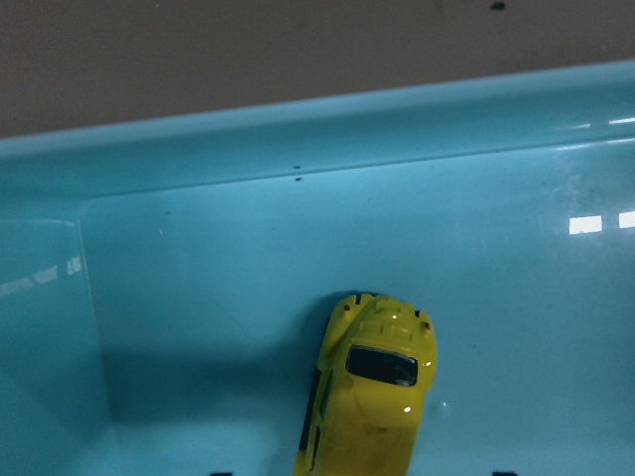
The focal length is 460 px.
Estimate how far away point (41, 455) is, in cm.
17.4
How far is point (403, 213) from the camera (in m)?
0.197
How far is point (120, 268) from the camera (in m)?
0.207
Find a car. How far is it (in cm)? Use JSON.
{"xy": [375, 369], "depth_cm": 17.0}
